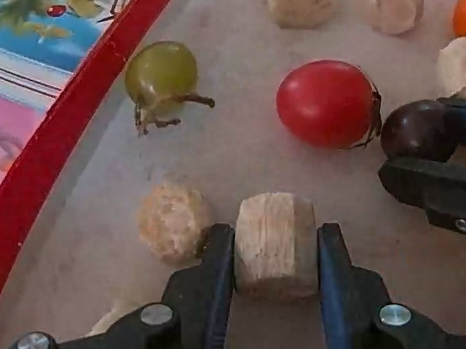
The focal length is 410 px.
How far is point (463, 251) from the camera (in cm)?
13.2
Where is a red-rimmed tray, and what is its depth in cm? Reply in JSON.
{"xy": [66, 125], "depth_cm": 12.2}
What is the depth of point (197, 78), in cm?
14.6
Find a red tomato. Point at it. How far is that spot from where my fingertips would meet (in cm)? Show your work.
Where the fingertips would meet: pixel (272, 237), depth: about 13.1 cm
Red tomato: pixel (326, 103), depth: about 13.1 cm
Forward = object depth - fingertip depth = 13.1 - 13.1 = 0.0 cm
Right of the fingertips: about 1.7 cm
Down from the fingertips: about -4.3 cm
Distance = sqrt(forward^2 + right^2 + down^2) = sqrt(0.0^2 + 1.7^2 + (-4.3)^2) = 4.6 cm
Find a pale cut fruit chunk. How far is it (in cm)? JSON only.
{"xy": [276, 255], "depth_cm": 10.4}
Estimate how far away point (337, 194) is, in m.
0.14
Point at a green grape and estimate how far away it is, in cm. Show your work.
Pixel: (161, 73)
Opposite edges: (145, 45), (178, 122)
Span in pixels = sqrt((178 - 145)^2 + (122 - 45)^2) = 84 px
True span: about 3.0 cm
Distance = focal length * true span / span in pixels = 410 * 3.0 / 84 = 14.6 cm
